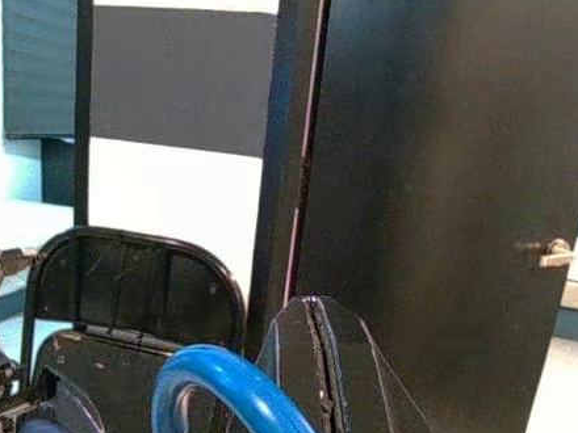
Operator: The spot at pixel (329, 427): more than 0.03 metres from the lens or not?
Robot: yep
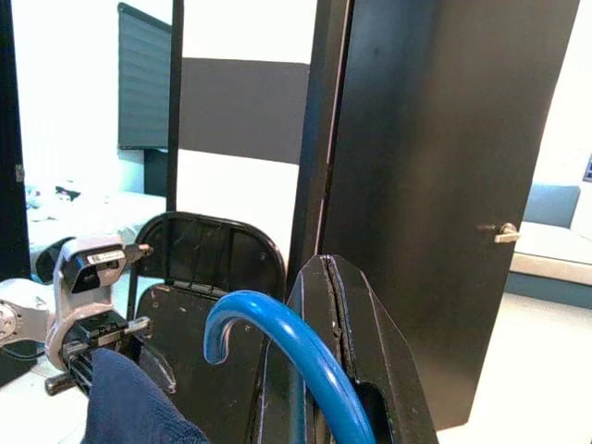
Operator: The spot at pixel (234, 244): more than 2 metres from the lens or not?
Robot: nope
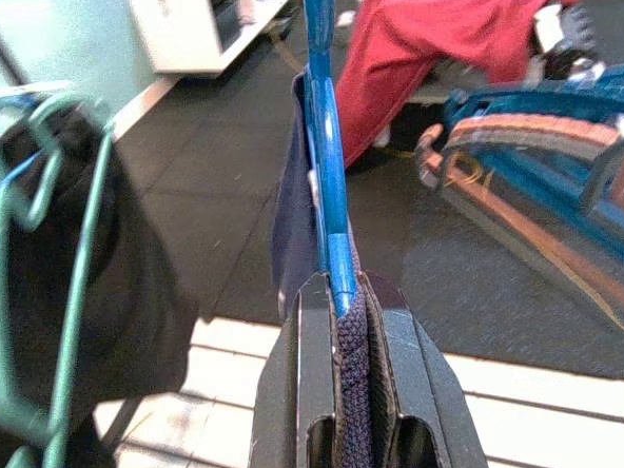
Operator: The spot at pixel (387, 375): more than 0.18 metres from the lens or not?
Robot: nope
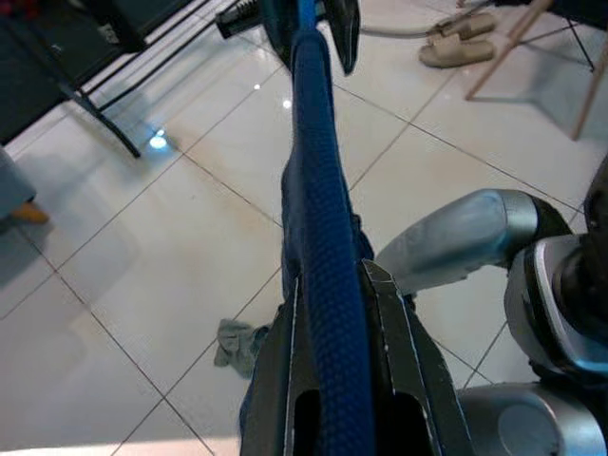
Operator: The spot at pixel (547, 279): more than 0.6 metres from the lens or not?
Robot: nope
